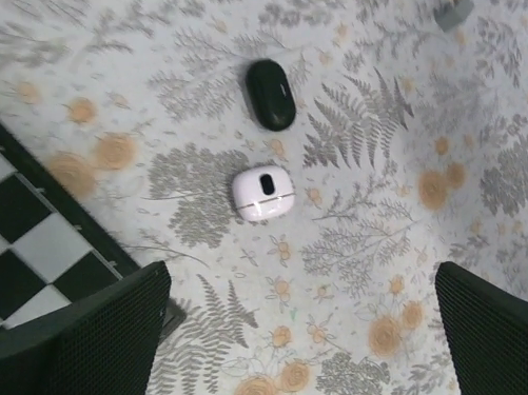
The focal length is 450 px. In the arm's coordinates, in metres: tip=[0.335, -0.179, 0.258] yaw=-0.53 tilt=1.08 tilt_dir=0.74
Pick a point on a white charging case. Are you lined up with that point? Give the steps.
White charging case: at (261, 184)
Going straight down, the gripper lands at: (160, 266)
Offset right in the picture: about 0.077 m
Offset up in the picture: about 0.071 m
Picture right, in the arm's axes = (cos(yaw), sin(yaw)) = (cos(-0.53), sin(-0.53)) = (0.863, -0.506)
Picture up, in the arm's axes = (-sin(yaw), cos(yaw)) = (0.506, 0.863)
Move = offset right * picture right + offset up * picture up = 0.077 * (0.863, -0.506) + 0.071 * (0.506, 0.863) = (0.102, 0.022) m
Goal = tip + move = (0.335, -0.179) + (0.102, 0.022) = (0.437, -0.157) m
Length of the move = sqrt(0.102^2 + 0.022^2) = 0.104 m
Lined up (within 0.02 m)? 0.104 >= 0.02, so no
